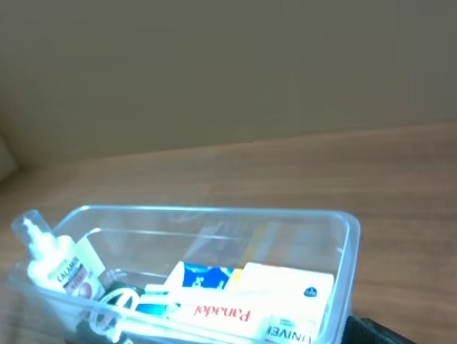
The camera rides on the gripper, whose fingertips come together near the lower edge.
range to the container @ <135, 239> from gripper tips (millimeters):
344
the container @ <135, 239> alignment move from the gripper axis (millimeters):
left 54, down 153
